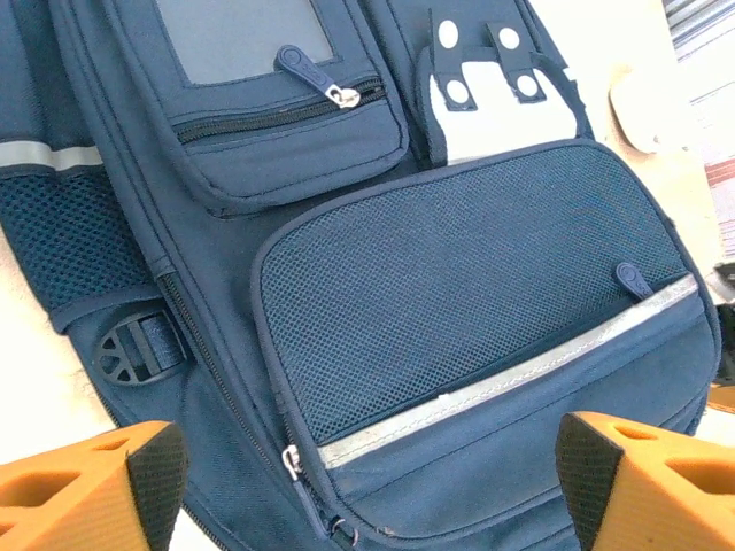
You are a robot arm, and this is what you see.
Now determine: the surface at (x=643, y=404) or the surface at (x=600, y=165), which is farther from the camera?
(a) the surface at (x=600, y=165)
(b) the surface at (x=643, y=404)
a

what depth is the surface at (x=176, y=217) at
(a) 32.4 cm
(b) 19.1 cm
b

distance from camera to the surface at (x=458, y=91)?
(a) 55.4 cm
(b) 25.2 cm
(c) 37.4 cm
(d) 17.0 cm
b

Estimate the distance from the camera to the surface at (x=387, y=315).
(a) 19.7 cm
(b) 10.4 cm
(c) 37.3 cm
a

How much distance separates the camera from the surface at (x=536, y=110)?
(a) 15.3 cm
(b) 27.4 cm
b

The surface at (x=683, y=122): less than 20 cm from camera?
(a) Yes
(b) No
b

